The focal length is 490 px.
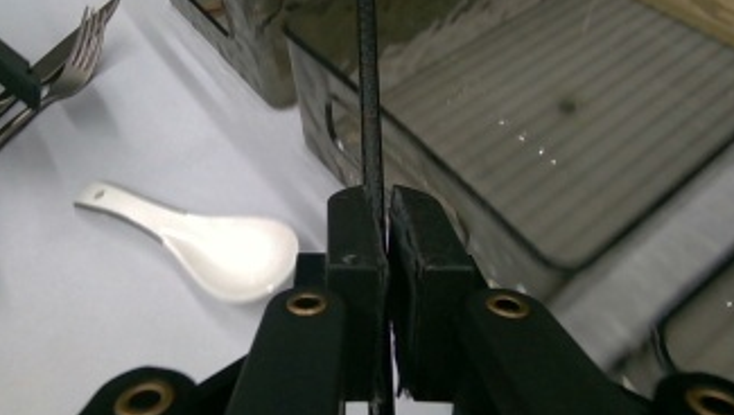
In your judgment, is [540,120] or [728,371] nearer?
[728,371]

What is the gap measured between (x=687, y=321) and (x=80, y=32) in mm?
385

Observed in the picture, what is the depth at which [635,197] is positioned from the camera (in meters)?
0.244

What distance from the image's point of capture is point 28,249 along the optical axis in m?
0.234

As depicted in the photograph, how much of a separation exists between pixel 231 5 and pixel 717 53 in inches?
11.06

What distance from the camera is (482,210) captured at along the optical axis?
0.155 meters

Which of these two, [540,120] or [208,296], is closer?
[208,296]

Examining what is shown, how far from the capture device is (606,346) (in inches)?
8.15

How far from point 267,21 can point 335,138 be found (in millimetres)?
68

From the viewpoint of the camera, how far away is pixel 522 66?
0.977 feet

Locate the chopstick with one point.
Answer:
(367, 89)

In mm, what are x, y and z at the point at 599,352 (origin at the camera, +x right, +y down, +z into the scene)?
(93, 58, 206)

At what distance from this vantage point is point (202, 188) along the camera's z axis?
0.253 metres

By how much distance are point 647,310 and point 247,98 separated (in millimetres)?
230

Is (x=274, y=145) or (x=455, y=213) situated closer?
(x=455, y=213)

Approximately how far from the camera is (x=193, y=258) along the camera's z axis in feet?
0.715

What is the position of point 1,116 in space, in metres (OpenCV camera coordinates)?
(-0.223, -0.056, 0.279)

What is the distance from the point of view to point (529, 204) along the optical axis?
0.800 feet
